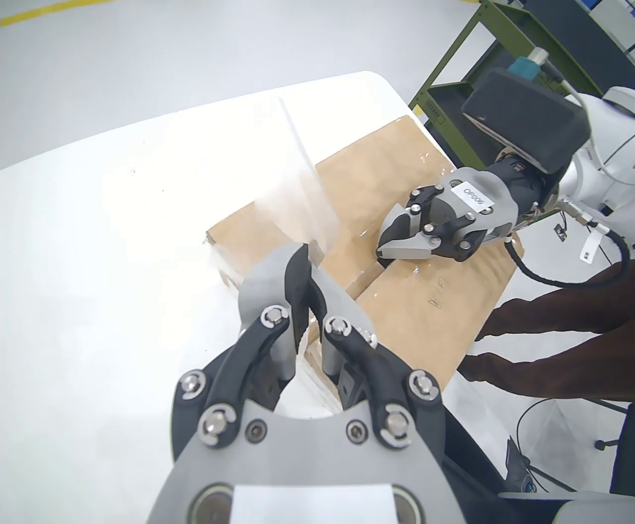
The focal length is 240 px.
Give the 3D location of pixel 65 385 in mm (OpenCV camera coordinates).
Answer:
(-295, 147, 264)

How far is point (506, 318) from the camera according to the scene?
91.0 centimetres

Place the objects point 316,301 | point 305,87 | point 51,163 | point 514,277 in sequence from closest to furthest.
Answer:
point 316,301 < point 51,163 < point 305,87 < point 514,277

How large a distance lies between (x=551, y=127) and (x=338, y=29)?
2.537 metres

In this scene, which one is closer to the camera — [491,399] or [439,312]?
[439,312]

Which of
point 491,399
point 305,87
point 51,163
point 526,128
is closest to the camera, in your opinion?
point 526,128

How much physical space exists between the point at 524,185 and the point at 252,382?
26.8cm

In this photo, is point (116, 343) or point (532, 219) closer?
point (532, 219)

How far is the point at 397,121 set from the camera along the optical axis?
304 mm

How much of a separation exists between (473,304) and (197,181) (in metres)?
0.426

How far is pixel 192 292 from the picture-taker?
1.096 ft

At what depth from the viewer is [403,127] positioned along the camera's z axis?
0.303 m

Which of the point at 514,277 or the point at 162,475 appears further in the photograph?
the point at 514,277

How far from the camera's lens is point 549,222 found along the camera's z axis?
1.679 meters

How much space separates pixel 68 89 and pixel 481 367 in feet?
7.599

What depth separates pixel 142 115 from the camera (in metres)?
1.140

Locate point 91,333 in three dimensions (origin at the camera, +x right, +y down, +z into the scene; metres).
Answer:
(-0.279, 0.089, 0.288)

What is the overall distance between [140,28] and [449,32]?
3008mm

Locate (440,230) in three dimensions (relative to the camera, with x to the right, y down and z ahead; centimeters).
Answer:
(11.7, -2.9, 20.8)

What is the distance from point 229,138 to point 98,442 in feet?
1.589

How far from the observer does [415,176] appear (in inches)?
10.96

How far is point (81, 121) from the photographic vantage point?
1033 mm

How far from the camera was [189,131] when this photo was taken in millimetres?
412
